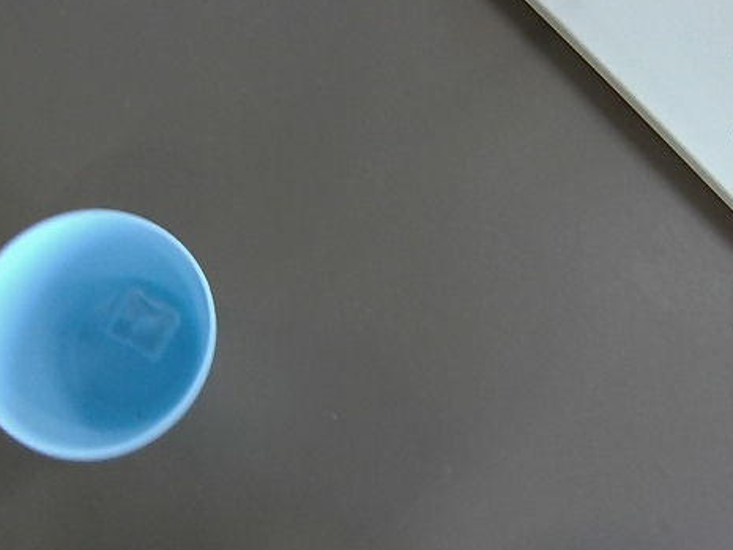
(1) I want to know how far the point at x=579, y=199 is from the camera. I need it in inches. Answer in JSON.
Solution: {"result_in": 14.1}
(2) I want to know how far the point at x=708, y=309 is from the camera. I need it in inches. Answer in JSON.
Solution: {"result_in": 14.1}
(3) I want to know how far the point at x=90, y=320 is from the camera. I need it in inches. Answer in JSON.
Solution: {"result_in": 11.7}
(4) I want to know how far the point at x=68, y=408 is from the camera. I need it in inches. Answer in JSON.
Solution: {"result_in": 11.3}
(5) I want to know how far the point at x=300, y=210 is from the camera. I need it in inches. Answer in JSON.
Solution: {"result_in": 13.2}
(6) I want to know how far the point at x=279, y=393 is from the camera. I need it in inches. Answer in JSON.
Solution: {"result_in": 12.5}
